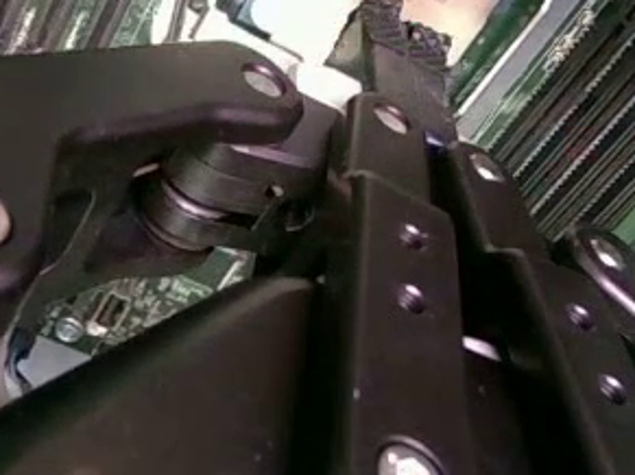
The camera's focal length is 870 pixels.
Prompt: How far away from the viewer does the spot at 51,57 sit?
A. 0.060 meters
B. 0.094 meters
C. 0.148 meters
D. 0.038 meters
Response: B

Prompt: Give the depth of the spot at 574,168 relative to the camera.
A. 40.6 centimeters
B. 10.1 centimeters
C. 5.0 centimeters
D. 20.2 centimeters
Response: D

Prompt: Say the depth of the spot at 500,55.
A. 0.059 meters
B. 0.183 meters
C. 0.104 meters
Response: B

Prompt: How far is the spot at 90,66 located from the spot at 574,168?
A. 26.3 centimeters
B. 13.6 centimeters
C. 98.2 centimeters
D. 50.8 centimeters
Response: B

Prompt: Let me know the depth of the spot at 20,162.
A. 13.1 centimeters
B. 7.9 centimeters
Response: B

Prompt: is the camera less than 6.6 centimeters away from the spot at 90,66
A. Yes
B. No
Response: B

